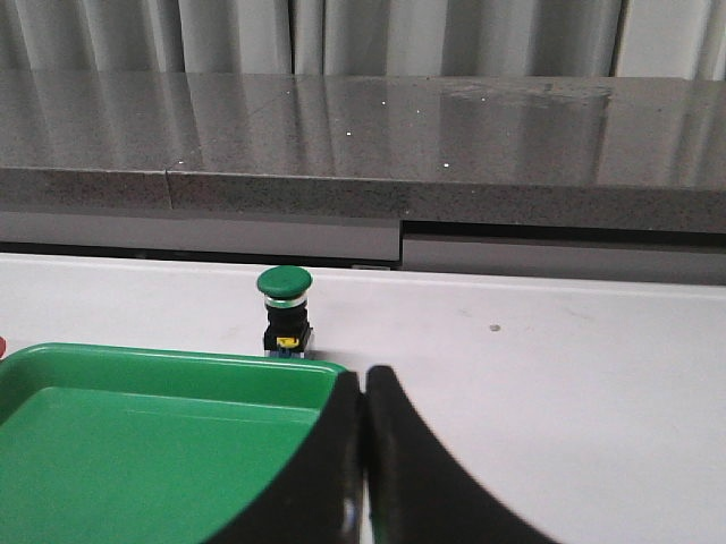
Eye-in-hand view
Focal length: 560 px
Query: quick q: the spot at pixel (582,278) farther from cam than the spot at pixel (142,425)?
a) No b) Yes
Result: b)
Query: How far would I have to move to get from the spot at pixel (649,507) to the spot at pixel (22,249) in a straight line?
a) 0.299 metres b) 0.144 metres c) 1.277 metres d) 0.618 metres
Result: d)
Query: Looking at this photo, what's the depth of the spot at pixel (22,249)?
a) 0.606 metres b) 2.856 metres c) 1.315 metres
Result: a)
Query: closest to cam between the spot at pixel (116,56) and the spot at pixel (197,177)?
a) the spot at pixel (197,177) b) the spot at pixel (116,56)
Result: a)
Query: Let me know the depth of the spot at pixel (473,28).
a) 0.359 metres b) 0.949 metres c) 0.584 metres d) 1.545 metres
Result: b)
